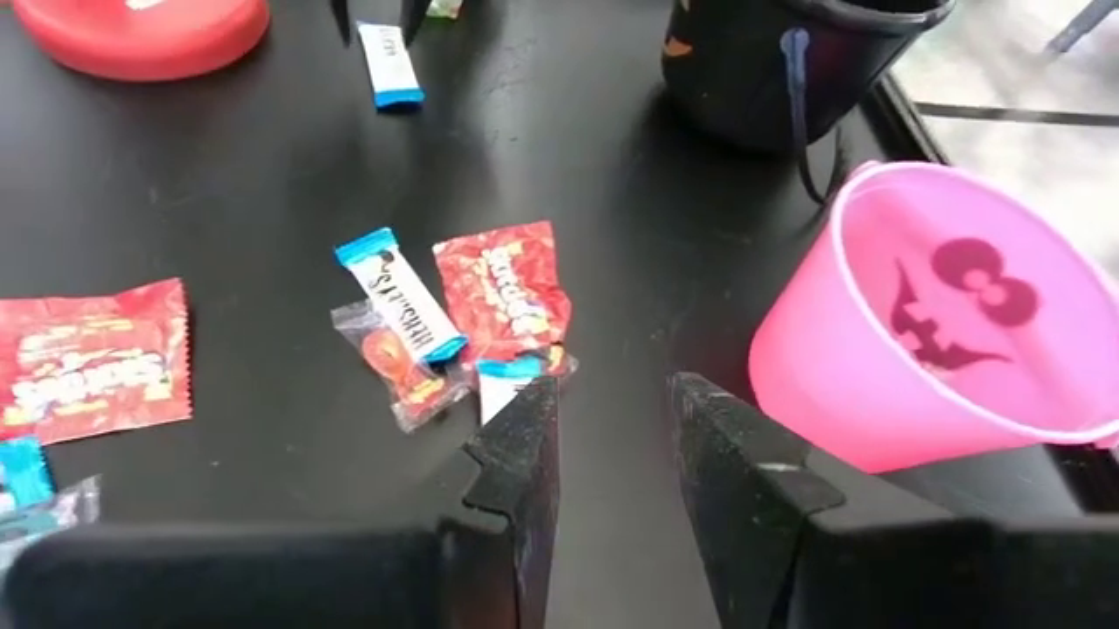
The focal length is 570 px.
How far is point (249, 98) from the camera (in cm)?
37.9
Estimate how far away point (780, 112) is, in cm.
38.4
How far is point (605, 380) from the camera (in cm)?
32.2
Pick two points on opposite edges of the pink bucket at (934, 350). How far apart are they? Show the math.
True size ≈ 15.0 cm
Edges: (887, 470), (1035, 216)
Size in pixels = sqrt((1035 - 887)^2 + (470 - 216)^2) = 294 px
